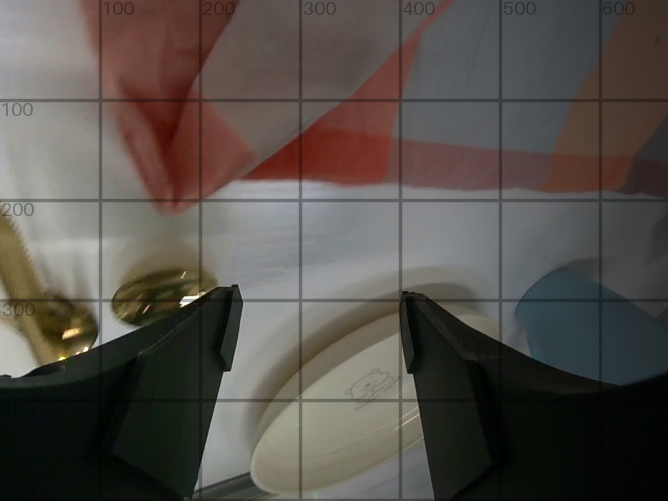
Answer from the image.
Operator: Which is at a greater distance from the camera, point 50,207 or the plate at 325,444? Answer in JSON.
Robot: {"value": "plate at 325,444"}
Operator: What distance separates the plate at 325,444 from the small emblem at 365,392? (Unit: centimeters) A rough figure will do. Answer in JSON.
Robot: {"value_cm": 6}
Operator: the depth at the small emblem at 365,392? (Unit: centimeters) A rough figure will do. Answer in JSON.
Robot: {"value_cm": 31}
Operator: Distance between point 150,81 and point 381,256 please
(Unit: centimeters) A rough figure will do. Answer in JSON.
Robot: {"value_cm": 14}
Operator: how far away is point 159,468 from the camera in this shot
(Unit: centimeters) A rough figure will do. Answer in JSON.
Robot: {"value_cm": 9}
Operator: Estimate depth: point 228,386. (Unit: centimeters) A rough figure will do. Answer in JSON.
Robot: {"value_cm": 23}
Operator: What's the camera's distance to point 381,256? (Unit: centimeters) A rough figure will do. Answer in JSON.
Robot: {"value_cm": 22}
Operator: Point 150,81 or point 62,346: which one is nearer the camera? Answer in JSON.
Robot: {"value": "point 150,81"}
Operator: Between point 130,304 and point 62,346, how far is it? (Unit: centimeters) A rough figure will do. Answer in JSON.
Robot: {"value_cm": 3}
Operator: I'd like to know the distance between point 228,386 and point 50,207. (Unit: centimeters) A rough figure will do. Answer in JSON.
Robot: {"value_cm": 14}
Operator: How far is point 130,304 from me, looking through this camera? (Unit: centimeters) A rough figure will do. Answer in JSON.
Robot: {"value_cm": 15}
